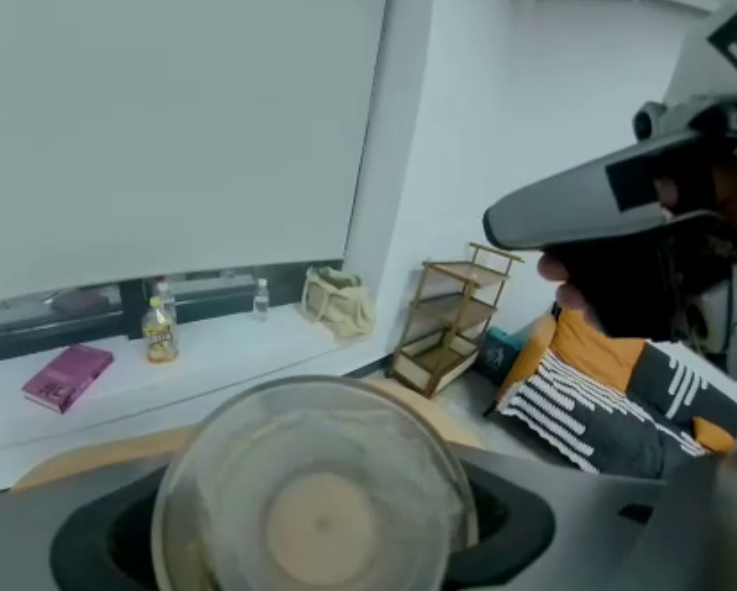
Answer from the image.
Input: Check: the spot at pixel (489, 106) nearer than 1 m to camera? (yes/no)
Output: no
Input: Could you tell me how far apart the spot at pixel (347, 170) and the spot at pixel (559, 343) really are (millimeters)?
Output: approx. 1468 mm
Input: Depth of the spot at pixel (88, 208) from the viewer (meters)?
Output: approx. 0.440 m
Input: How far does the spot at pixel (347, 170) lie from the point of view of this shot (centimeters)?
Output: approx. 108.1 cm
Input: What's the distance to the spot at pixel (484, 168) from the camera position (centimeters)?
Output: approx. 161.4 cm
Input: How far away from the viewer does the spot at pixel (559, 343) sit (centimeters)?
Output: approx. 145.3 cm
